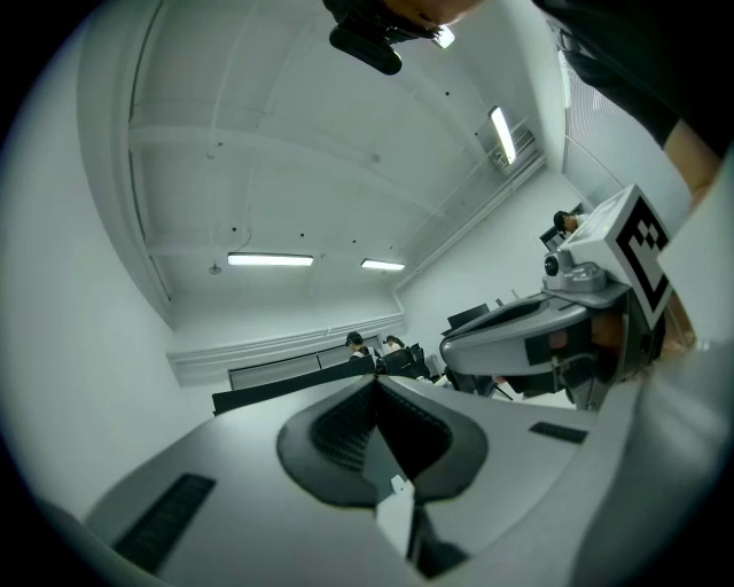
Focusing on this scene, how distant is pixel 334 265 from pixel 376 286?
1.691 m

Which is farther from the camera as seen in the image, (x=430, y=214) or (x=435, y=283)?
(x=435, y=283)

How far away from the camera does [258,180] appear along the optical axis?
5.628ft

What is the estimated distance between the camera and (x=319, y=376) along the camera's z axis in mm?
569

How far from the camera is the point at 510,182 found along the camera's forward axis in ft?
7.651

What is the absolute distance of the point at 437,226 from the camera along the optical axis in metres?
3.843

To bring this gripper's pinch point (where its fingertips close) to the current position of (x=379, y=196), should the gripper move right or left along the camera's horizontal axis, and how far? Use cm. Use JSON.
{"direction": "right", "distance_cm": 17.6}

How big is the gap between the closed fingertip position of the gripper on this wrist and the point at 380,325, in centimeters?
412.2

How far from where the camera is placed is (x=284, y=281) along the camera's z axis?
10.878 ft

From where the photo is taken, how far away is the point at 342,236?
3.094m

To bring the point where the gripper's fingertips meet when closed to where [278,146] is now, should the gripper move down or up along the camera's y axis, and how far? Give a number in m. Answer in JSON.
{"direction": "up", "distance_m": 1.584}

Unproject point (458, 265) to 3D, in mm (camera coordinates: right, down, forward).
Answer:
(2017, -585, 3580)

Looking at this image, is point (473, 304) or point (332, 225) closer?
point (332, 225)

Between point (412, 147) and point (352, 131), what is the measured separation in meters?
0.944

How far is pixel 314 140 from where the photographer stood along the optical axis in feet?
5.145

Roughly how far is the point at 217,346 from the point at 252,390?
255.3cm

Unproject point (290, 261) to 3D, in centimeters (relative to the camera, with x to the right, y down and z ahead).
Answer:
(-109.8, -42.1, 231.4)

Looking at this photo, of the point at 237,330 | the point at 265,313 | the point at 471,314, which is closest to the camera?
the point at 471,314

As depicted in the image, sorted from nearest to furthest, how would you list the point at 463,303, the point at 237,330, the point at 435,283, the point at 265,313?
the point at 237,330
the point at 265,313
the point at 463,303
the point at 435,283

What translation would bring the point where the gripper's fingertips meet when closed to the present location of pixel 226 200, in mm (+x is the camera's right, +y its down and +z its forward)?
(-1814, -1224, 1571)

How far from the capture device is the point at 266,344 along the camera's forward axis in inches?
99.37

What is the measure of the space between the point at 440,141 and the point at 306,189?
2.186 metres

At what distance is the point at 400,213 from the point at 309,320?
280.4 centimetres

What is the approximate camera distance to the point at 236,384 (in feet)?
7.732

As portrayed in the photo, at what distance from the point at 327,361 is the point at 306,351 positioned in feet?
1.652

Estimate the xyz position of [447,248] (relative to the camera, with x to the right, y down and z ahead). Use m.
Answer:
(1.806, -0.981, 3.638)

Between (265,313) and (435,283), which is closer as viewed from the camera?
(265,313)
